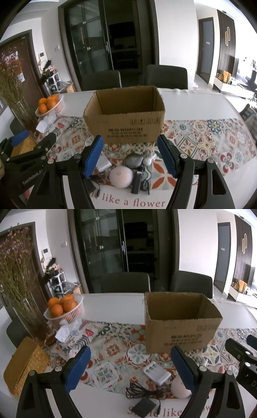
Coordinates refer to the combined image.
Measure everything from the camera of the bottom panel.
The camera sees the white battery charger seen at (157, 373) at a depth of 26.5 cm.
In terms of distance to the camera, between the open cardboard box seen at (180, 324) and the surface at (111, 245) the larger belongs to the surface at (111, 245).
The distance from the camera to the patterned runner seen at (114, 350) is 36.4 cm.
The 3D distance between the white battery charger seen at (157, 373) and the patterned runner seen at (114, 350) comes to 17.0 cm.
